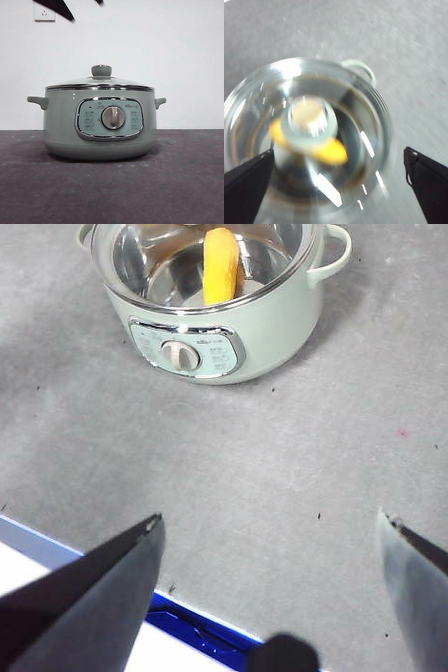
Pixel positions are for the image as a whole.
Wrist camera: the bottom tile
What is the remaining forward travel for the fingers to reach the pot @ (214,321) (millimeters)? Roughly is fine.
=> 308
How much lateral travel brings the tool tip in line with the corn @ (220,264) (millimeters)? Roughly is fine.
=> left 65
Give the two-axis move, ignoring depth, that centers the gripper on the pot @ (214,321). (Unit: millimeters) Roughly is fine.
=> left 60, up 32
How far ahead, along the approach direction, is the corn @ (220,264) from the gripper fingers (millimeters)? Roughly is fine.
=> 421
